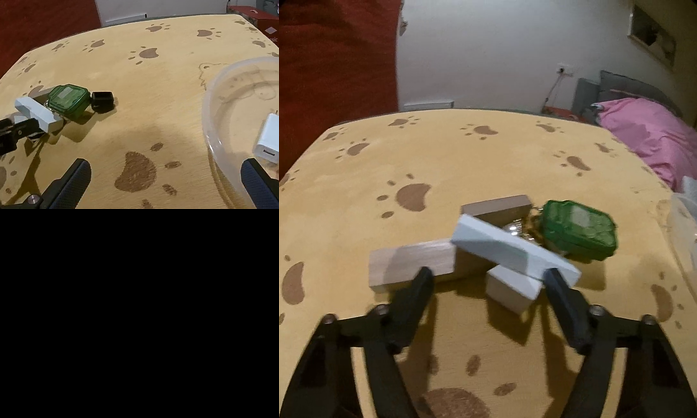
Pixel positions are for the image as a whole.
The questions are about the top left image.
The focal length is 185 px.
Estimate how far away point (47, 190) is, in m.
0.070
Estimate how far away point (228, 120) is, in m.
0.202
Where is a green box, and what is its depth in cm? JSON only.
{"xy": [68, 101], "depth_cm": 20.2}
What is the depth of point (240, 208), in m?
0.130
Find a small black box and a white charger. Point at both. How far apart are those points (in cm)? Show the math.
Small black box: pixel (102, 101), depth ≈ 22.3 cm
White charger: pixel (273, 139), depth ≈ 14.8 cm
Difference in the image plane ≈ 18.3 cm
Depth difference = 22.3 - 14.8 = 7.5 cm
Total distance = √(difference in the image plane² + depth difference²) = √(18.3² + 7.5²) = 19.8 cm
